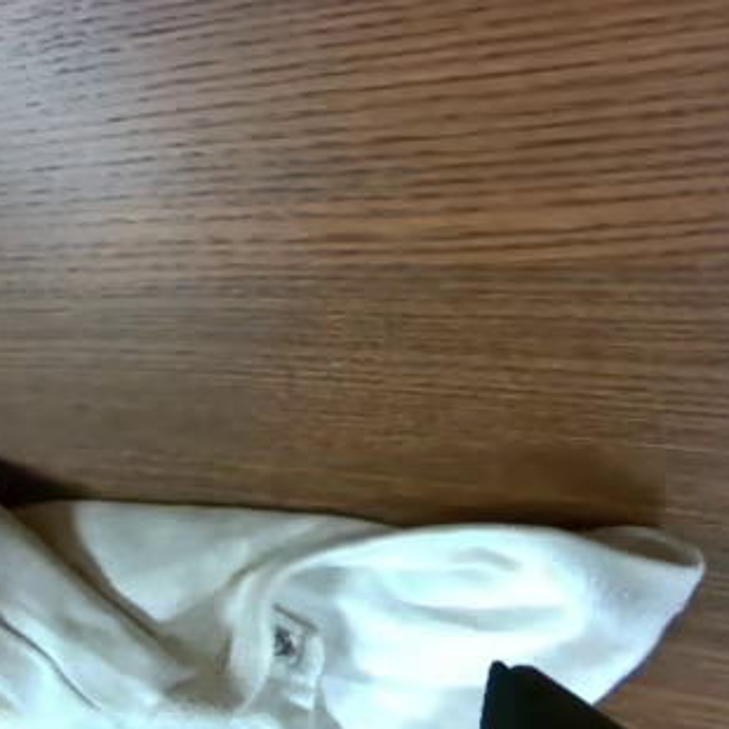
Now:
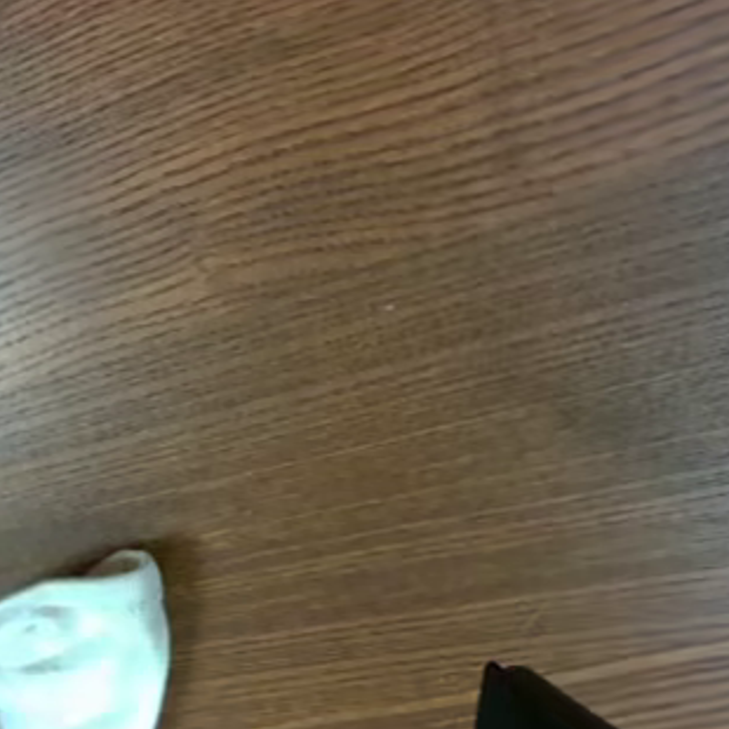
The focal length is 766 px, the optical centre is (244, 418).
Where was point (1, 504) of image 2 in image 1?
[494, 399]
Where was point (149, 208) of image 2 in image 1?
out of view
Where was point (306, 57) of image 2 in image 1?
out of view
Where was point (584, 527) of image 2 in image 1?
out of view
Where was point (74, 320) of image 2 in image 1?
out of view
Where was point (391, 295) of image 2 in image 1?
out of view
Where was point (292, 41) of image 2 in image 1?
out of view
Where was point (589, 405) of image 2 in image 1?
out of view
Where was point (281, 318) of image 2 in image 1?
out of view
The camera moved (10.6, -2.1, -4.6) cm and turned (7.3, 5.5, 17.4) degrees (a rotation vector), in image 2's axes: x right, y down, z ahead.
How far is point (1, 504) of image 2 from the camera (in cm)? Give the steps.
Same point in image 1: (494, 399)
Lens distortion: small
Without the rotation = (494, 399) rotated by (-7.3, -5.5, -17.4) degrees = (414, 433)
Shift in x = 414 - 1 = 413 px
Pixels from centre = 414 - 244 = 170 px
Depth = (focal length * move right - pixels from centre * move ahead) / shift = (766 * 10.6 - 170 * (-4.6)) / 413 = (8119.6 - (-782)) / 413 = 8901.6 / 413 = 21.6 cm
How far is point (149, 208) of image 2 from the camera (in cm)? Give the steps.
Same point in image 1: out of view, so can't triangulate
Depth by eye: about 18.2 cm
